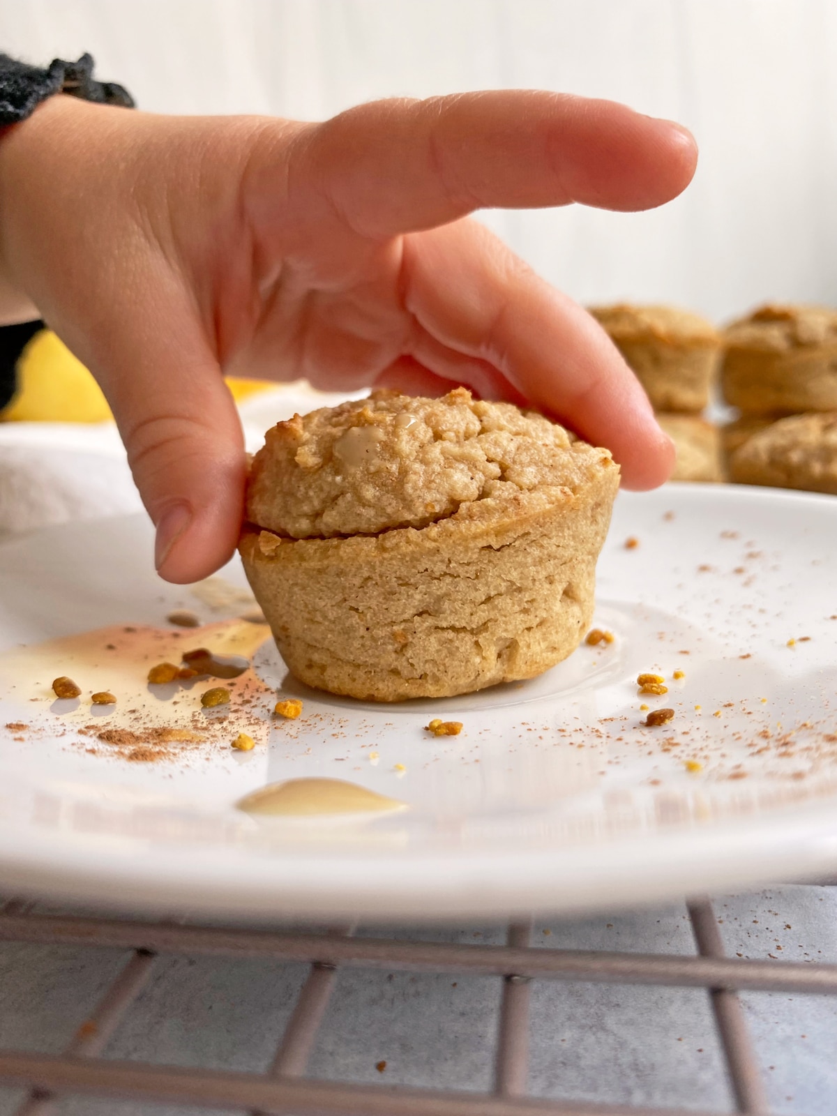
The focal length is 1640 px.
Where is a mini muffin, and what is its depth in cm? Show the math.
Position in the image: (424, 543)
Endpoints: (243, 556), (605, 533)
Size in the image = √((605 - 243)² + (556 - 533)²) = 363 px
Physical size ≈ 4.8 cm
Distance from the camera = focal length · physical size / size in the image = 1640 · 4.8 / 363 = 21.7 cm
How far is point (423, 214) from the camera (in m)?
0.229
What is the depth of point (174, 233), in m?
0.231
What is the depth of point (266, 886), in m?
0.153
